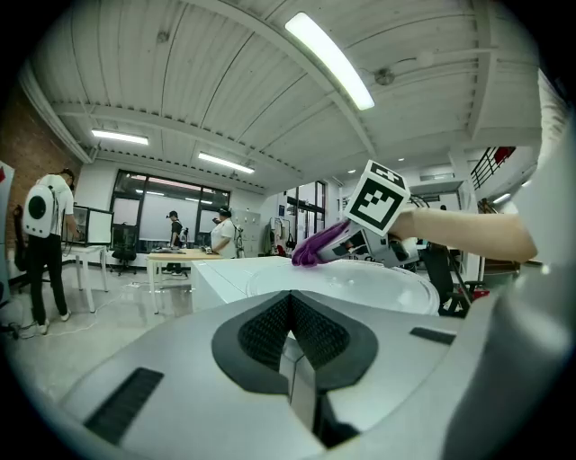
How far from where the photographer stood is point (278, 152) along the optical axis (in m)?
2.748

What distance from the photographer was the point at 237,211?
3862 millimetres

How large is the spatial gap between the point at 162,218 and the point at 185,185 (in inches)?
47.83

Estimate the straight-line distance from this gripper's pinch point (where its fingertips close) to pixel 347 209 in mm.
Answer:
125

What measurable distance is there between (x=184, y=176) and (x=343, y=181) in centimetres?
608.3

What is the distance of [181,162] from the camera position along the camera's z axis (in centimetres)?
293.2

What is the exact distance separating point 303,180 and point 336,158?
3.688 feet

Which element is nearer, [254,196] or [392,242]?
[392,242]

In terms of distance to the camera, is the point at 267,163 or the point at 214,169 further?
the point at 214,169

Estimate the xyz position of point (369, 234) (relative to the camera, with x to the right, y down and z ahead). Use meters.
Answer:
(0.121, 0.014, 0.185)

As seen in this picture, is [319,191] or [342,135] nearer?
[342,135]

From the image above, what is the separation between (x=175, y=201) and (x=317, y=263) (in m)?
4.617

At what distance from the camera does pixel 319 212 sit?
581.7 centimetres

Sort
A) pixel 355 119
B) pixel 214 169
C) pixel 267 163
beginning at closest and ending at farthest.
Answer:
pixel 355 119 < pixel 267 163 < pixel 214 169

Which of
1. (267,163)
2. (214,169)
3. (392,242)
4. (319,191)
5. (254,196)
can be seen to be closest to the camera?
(392,242)

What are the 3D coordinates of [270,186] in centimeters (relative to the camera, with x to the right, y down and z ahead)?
(-64.3, -142.5, 477.6)

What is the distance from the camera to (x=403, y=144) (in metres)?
1.871

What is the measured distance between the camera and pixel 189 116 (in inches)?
60.79

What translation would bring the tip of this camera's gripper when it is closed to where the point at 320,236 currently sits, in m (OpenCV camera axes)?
(0.058, -0.031, 0.160)

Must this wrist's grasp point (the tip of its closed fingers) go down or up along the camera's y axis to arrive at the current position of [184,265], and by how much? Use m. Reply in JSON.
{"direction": "down", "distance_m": 1.096}

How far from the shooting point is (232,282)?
19.2cm

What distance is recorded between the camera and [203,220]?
390.3 centimetres

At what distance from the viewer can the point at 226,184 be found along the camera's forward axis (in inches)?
161.32

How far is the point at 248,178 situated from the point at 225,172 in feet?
2.474

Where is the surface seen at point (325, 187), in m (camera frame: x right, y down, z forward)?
(1.616, -1.678, 5.683)

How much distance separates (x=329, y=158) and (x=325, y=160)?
121 mm

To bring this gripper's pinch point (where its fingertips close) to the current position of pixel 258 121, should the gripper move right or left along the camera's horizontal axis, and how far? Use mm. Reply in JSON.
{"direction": "left", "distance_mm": 488}
